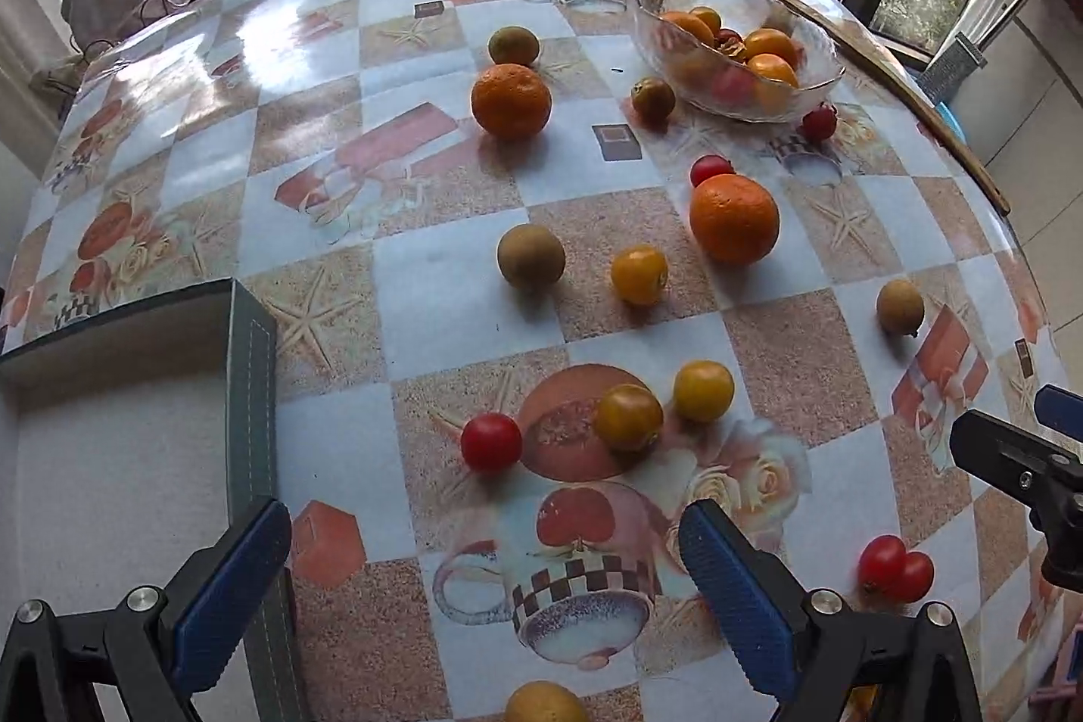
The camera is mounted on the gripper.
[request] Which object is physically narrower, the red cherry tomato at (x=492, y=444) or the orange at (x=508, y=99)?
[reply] The red cherry tomato
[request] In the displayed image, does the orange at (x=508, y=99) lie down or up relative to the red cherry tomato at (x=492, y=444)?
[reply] Up
